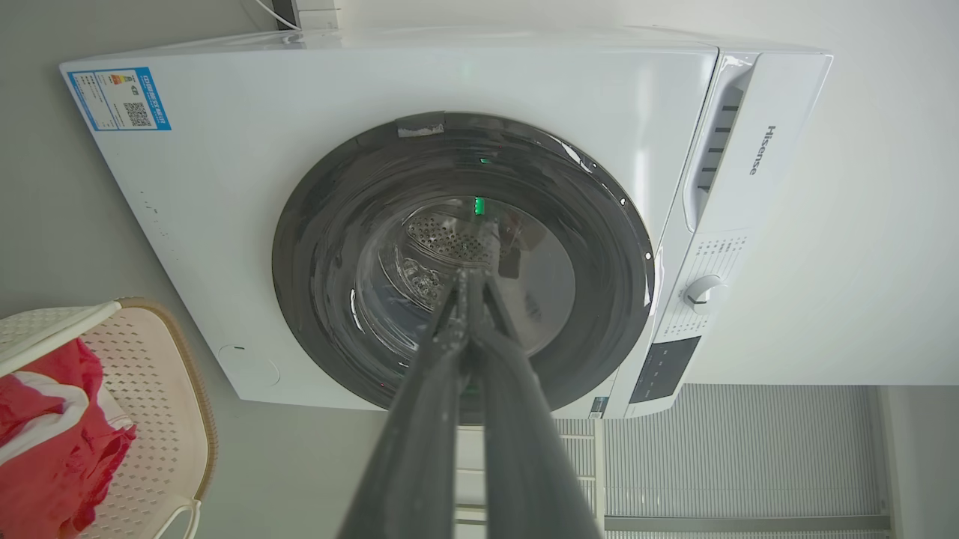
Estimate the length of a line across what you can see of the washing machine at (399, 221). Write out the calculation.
Actual span ≈ 85.8 cm
Edges: (139, 221), (762, 223)
Span in pixels = √((762 − 139)² + (223 − 221)²) = 623 px
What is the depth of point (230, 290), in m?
0.567
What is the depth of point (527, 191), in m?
0.425
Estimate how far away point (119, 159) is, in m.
0.460
